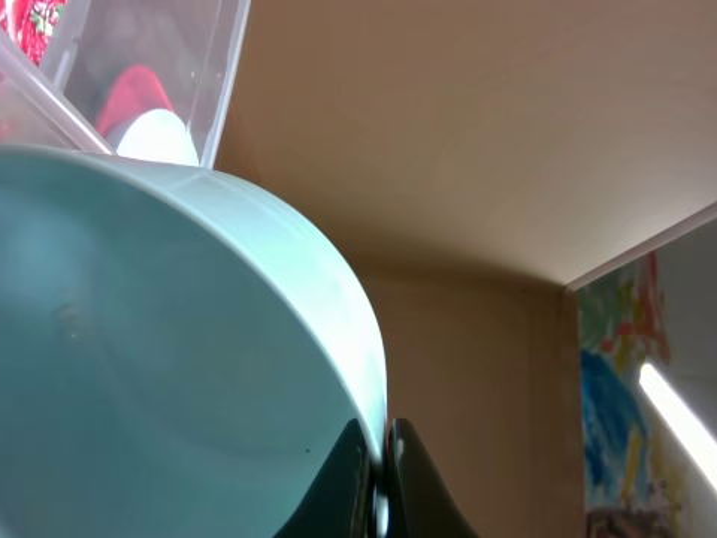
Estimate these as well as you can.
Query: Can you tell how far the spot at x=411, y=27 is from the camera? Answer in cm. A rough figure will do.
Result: 49
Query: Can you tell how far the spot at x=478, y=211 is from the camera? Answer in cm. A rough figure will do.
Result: 85
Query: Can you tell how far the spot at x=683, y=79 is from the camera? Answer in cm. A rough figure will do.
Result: 51
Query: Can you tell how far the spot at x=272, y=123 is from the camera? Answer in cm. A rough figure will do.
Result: 68
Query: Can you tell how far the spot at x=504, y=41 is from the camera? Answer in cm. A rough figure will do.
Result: 49
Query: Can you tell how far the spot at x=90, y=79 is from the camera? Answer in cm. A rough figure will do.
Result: 31
